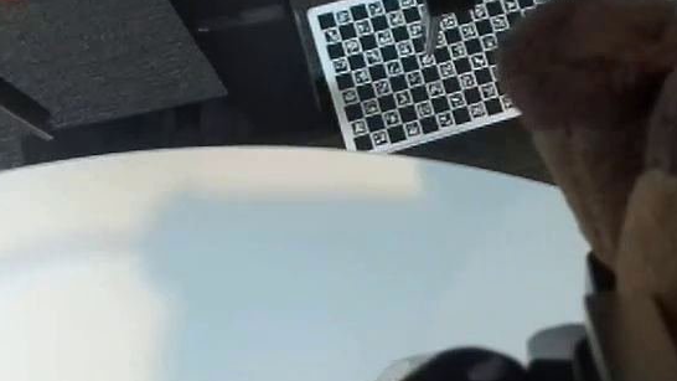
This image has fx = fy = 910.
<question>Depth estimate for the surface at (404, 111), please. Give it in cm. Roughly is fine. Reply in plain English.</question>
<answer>Its depth is about 109 cm.</answer>
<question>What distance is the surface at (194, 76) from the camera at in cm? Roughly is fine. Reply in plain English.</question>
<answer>The camera is 118 cm from the surface at (194, 76).</answer>
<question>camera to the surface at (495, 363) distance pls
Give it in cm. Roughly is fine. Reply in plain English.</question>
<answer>About 12 cm from the camera.</answer>
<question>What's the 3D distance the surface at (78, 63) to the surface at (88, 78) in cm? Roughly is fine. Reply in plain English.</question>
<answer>Roughly 2 cm in a straight line.</answer>
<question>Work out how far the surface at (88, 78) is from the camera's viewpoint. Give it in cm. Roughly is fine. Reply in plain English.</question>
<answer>It's about 119 cm away.</answer>
